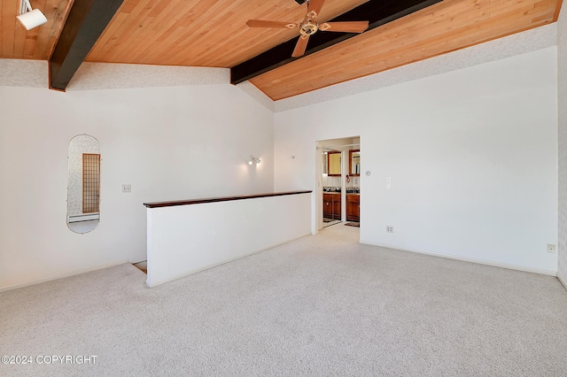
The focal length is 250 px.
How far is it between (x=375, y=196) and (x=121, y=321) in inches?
163

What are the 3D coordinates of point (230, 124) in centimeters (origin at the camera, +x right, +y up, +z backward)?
(-110, 134, -512)

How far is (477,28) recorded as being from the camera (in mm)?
3170

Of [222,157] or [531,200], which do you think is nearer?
[531,200]

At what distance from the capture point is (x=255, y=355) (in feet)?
5.87

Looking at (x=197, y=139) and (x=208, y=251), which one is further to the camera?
(x=197, y=139)

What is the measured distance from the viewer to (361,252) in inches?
166

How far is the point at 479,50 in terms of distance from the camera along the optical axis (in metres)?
3.46

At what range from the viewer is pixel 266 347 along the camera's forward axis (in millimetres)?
1872

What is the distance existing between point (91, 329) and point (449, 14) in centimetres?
501

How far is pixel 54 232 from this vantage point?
10.5 feet

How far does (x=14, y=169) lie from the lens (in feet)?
9.61

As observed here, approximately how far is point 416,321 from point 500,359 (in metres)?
0.57

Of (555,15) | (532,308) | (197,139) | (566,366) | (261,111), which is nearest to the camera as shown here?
(566,366)

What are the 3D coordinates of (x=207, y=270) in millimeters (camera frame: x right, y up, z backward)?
(-1059, -1145, -3432)

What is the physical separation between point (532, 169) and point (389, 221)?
2029 mm

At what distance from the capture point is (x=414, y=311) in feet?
7.70

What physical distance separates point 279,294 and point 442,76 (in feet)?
13.3

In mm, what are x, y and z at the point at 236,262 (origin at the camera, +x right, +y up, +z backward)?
(-725, -1131, -3756)

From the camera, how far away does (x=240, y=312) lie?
7.72 ft

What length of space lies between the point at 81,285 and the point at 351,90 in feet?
17.0

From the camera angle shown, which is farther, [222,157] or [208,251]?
[222,157]

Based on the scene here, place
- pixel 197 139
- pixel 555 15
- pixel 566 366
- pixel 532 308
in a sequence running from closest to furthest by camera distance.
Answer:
pixel 566 366 → pixel 532 308 → pixel 555 15 → pixel 197 139
